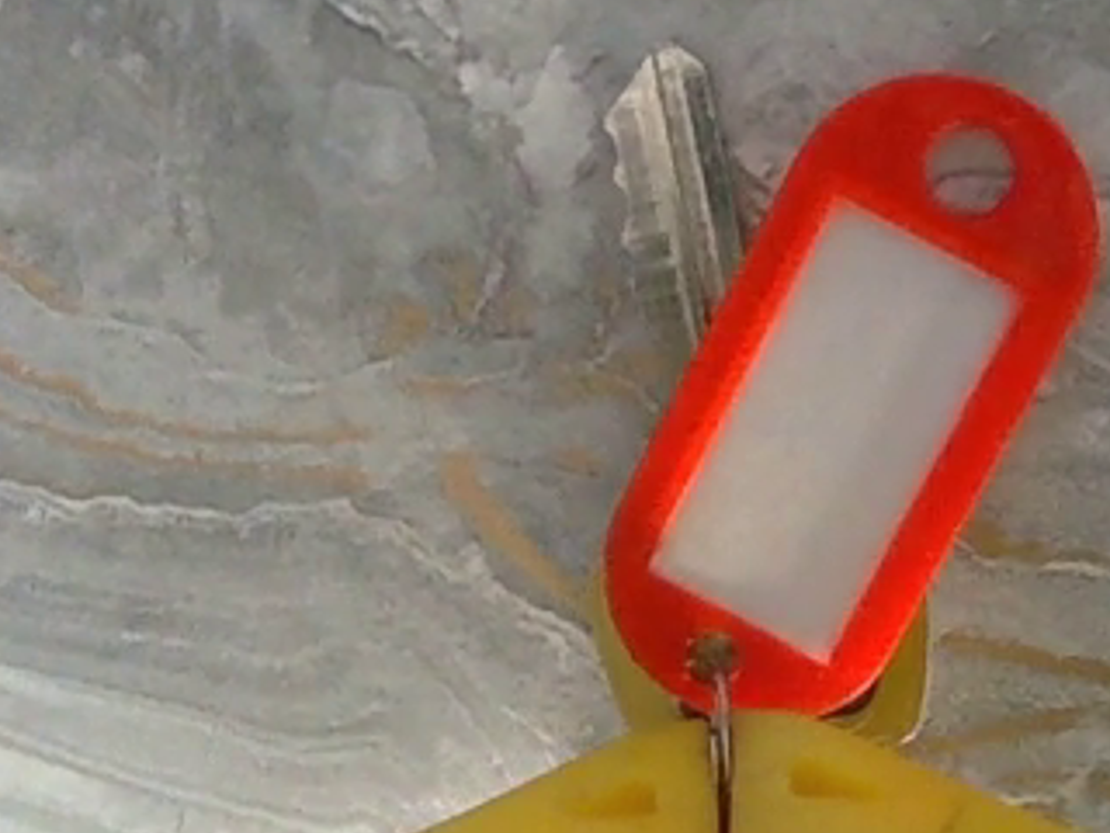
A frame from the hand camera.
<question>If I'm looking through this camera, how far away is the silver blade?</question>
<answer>about 0.098m</answer>
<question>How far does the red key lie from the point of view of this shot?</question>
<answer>about 0.092m</answer>
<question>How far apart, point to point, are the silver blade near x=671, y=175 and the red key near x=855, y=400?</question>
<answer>about 0.021m</answer>
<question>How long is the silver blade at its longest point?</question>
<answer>about 0.020m</answer>
